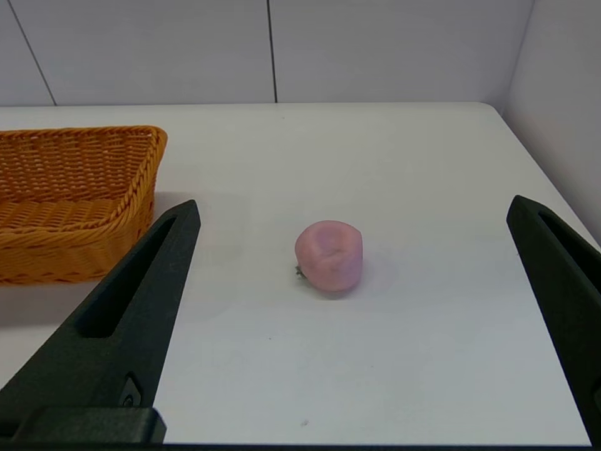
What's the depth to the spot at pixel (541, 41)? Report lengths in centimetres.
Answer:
56.5 centimetres or so.
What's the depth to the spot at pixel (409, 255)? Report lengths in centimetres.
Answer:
40.0 centimetres or so.
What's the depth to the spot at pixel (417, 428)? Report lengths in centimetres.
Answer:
27.0 centimetres or so.
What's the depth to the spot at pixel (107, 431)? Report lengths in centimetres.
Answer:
6.0 centimetres or so.
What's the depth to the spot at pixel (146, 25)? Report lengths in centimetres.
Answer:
65.5 centimetres or so.
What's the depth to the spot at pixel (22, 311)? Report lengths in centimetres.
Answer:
37.6 centimetres or so.
